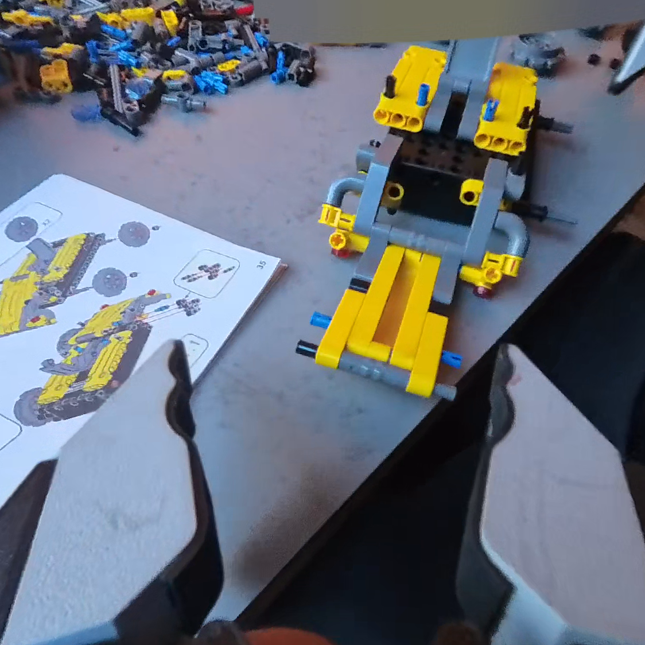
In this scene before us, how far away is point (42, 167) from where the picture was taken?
9.75 inches

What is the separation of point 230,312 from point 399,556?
4.49 inches

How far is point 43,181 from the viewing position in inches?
9.49

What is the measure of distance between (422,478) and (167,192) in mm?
181

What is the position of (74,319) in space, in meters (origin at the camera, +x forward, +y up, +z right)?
(0.187, -0.001, -0.097)

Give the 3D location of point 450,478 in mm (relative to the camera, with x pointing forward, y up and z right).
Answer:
(162, -59, 47)

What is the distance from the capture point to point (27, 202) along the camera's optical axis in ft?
0.76

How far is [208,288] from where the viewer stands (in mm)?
200

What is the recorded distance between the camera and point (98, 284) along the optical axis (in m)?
0.20

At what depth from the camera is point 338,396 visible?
171 mm

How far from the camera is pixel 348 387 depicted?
0.17 m

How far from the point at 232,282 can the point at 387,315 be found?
69 mm

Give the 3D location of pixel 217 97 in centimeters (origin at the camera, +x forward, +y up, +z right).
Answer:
(29.6, 12.8, -6.1)

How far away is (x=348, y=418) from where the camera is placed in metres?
0.17

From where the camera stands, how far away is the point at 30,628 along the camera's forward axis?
5.7 cm
